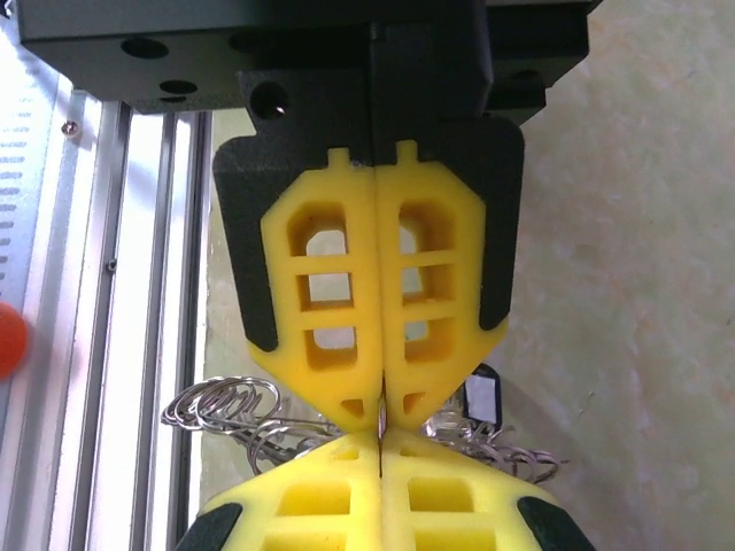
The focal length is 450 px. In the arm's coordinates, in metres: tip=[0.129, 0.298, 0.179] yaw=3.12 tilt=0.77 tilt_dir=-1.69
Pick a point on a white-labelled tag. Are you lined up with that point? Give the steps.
White-labelled tag: pixel (487, 400)
Where the gripper would land, going straight down: (351, 437)
Error right in the picture ~ 0.077 m
Error up in the picture ~ 0.019 m
Picture right, in the arm's axes = (cos(yaw), sin(yaw)) = (cos(3.12), sin(3.12)) = (-1.000, 0.022)
Picture up, in the arm's axes = (-sin(yaw), cos(yaw)) = (-0.022, -1.000)
Move = error right * picture right + error up * picture up = 0.077 * (-1.000, 0.022) + 0.019 * (-0.022, -1.000) = (-0.077, -0.017) m
New position = tip + move = (0.129, 0.298) + (-0.077, -0.017) = (0.052, 0.281) m
Distance to move = sqrt((-0.077)**2 + (-0.017)**2) = 0.079 m
Lined up (within 0.02 m)? 0.079 >= 0.02, so no
